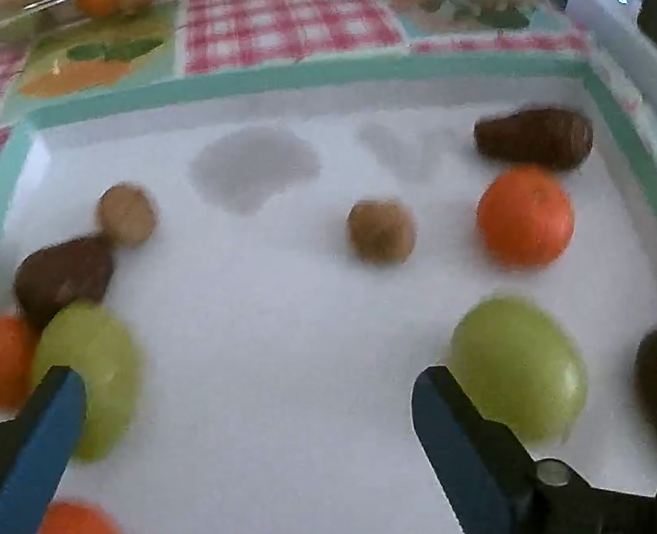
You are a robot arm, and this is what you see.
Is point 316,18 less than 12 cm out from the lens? Nope
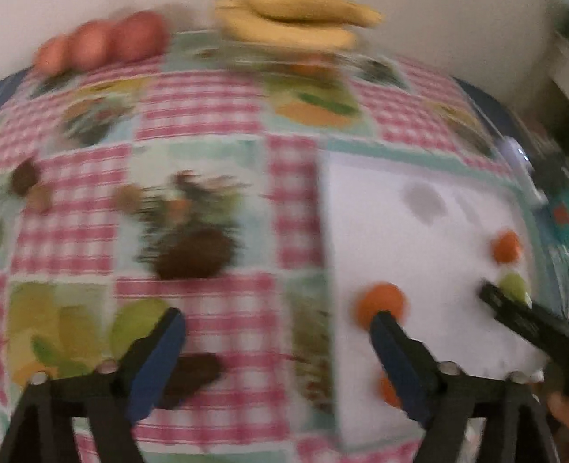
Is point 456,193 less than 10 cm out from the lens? Nope
